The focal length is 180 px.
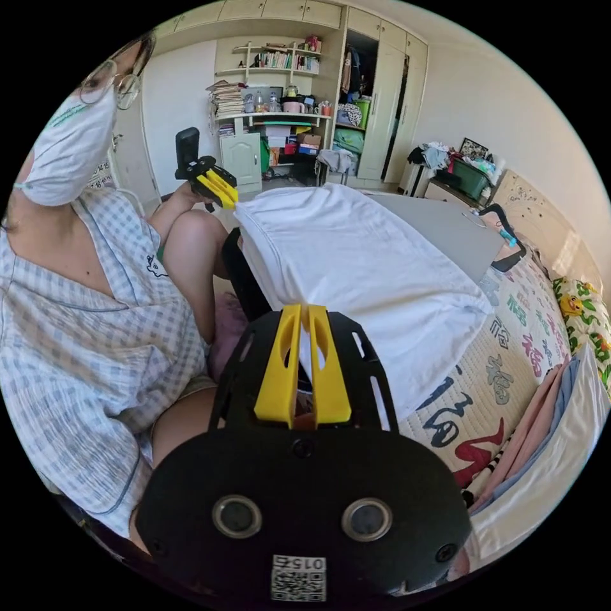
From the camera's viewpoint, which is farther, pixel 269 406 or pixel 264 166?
pixel 264 166

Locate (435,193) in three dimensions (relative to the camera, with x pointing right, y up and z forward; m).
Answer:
(1.555, 1.343, 1.566)

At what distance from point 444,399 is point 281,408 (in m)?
0.294

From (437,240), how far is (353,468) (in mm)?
653

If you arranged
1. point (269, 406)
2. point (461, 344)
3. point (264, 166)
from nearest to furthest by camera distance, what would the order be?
point (269, 406) < point (461, 344) < point (264, 166)

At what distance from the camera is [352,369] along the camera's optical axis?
0.074m

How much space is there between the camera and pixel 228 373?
71 millimetres

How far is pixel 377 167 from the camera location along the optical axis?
228.0 cm

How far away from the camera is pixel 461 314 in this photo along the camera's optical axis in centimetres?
30.0

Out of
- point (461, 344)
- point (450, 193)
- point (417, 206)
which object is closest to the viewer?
point (461, 344)

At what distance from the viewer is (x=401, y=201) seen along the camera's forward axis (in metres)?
0.642

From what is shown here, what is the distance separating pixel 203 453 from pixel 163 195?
3475mm

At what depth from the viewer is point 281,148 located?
6.638ft

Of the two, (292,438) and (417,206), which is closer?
(292,438)

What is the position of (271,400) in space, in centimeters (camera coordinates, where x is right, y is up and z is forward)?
(-1.3, -3.6, 6.2)

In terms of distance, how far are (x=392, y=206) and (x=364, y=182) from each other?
8.525 feet

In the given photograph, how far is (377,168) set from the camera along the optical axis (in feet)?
7.513

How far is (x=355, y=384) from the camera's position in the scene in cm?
6.8

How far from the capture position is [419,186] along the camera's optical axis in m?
1.790

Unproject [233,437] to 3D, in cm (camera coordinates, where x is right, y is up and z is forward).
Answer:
(-2.3, -4.1, 4.5)

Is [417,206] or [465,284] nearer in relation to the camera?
[465,284]

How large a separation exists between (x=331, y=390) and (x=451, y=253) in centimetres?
60.8

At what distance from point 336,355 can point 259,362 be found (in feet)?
0.117
